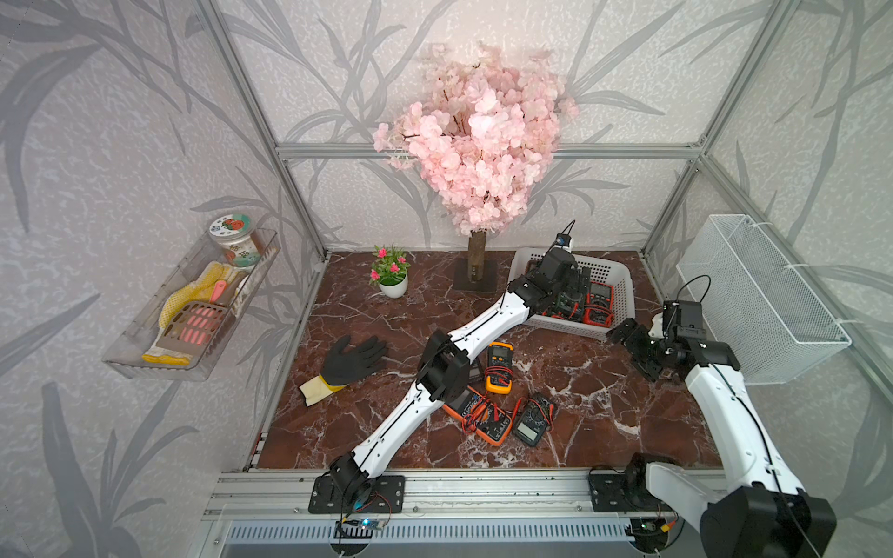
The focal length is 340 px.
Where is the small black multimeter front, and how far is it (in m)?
(532, 416), 0.827 m
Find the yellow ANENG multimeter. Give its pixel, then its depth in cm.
(499, 375), 88.8 cm
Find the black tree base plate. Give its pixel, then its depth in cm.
(487, 286), 113.2 cm
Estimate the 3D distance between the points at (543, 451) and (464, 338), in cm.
38.3
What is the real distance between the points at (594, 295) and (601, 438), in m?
0.398
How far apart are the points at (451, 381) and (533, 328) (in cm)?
45.6
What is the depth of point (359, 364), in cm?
94.2
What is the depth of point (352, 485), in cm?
64.1
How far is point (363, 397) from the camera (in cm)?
89.5
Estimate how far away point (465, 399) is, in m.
0.853
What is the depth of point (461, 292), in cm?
111.4
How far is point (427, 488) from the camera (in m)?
0.767
